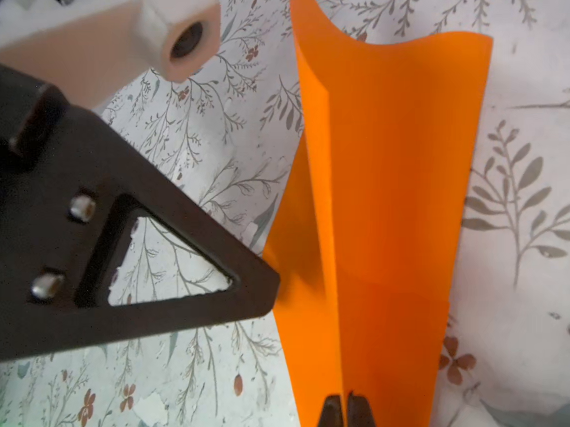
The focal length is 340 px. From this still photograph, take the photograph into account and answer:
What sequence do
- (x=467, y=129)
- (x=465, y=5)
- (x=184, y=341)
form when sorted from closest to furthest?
(x=467, y=129), (x=465, y=5), (x=184, y=341)

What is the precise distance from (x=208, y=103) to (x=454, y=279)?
23.8 cm

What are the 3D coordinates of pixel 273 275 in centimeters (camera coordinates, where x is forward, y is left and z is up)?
(12.7, 0.3, -2.2)

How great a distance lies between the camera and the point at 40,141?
0.098 metres

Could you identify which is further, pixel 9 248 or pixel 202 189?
pixel 202 189

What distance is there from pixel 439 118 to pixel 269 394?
0.125 metres

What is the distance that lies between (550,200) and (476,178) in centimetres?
2.5

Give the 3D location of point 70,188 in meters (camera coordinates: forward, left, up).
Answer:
(0.102, 0.055, 0.006)

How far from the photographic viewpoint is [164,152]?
1.005 feet

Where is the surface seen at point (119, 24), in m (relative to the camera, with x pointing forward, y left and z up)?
(0.131, 0.055, 0.061)

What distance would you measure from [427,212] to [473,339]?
43 mm

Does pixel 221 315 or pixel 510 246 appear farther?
pixel 221 315

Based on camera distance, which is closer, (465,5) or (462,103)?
(462,103)

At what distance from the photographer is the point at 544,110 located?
10.2cm

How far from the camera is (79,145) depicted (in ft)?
0.338

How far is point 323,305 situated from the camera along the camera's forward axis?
13.3cm

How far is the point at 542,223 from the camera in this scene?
0.297 ft

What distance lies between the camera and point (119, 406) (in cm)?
21.0

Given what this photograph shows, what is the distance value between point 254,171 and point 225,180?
0.027 m

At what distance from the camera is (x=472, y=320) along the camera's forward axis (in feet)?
0.312

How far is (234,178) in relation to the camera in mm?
219

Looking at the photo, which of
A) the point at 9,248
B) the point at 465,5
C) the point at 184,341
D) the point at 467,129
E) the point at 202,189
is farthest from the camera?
the point at 202,189
